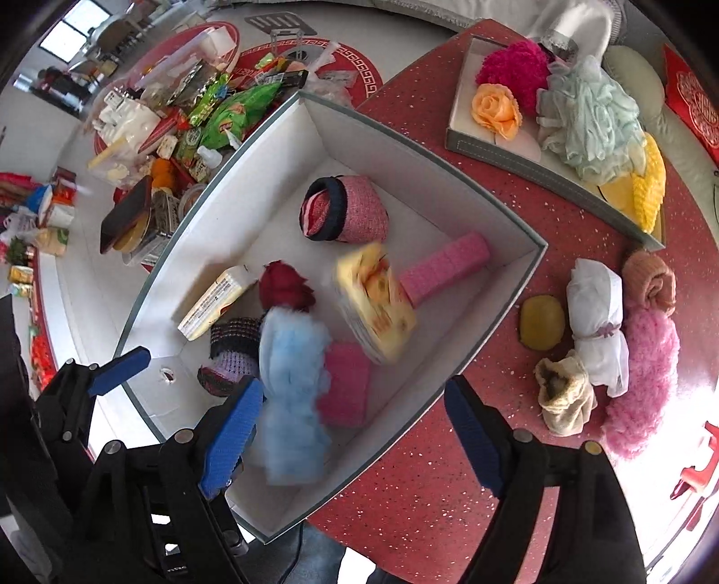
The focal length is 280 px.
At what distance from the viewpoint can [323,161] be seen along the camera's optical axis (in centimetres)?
25.6

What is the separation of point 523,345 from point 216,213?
28.7 centimetres

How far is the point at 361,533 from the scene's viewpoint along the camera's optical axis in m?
0.231

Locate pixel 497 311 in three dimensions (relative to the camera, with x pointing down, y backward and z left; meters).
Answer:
(0.002, -0.138, -0.080)

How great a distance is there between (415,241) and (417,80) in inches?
8.66

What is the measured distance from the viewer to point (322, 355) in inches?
8.41

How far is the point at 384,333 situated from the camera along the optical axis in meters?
0.192

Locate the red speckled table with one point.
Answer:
[450, 502]

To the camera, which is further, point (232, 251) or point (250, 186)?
point (232, 251)

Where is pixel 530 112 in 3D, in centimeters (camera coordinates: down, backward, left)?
(-20.7, -19.3, -18.9)

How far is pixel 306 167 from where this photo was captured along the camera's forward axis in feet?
0.802

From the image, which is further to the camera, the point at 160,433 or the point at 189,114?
the point at 189,114

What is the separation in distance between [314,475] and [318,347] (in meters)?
0.105

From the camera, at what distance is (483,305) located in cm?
17.6

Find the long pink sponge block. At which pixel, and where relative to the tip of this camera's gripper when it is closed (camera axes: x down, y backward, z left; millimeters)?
(444, 267), offset (-65, -60, -65)

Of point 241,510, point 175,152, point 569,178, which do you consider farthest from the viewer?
point 175,152

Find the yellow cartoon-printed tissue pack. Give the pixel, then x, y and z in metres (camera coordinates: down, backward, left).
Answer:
[375,303], at (-0.002, -0.187, -0.016)

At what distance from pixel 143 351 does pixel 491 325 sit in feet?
0.761

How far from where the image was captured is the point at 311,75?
413mm

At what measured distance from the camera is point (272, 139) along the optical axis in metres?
0.182
